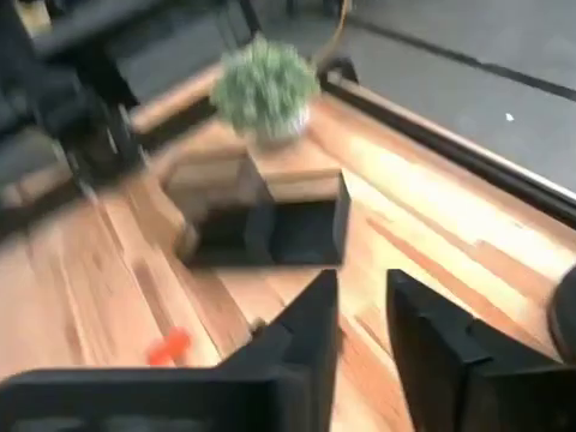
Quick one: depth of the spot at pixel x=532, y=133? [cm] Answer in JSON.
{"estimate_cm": 156.1}
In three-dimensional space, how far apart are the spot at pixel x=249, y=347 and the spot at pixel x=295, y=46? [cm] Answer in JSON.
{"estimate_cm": 286.5}
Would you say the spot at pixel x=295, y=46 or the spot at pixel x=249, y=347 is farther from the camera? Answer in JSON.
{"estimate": "spot at pixel x=295, y=46"}
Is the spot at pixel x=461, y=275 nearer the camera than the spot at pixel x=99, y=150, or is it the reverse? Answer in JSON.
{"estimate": "spot at pixel x=461, y=275"}
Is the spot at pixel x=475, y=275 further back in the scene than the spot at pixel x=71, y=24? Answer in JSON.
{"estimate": false}
